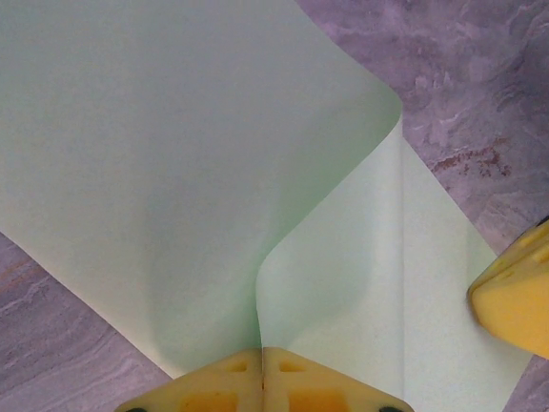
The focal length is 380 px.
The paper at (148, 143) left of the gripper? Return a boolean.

True

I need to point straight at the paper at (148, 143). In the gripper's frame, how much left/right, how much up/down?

Go 2.8 cm to the left and 5.1 cm up.

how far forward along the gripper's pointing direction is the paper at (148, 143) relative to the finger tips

About 1 inch, forward only.

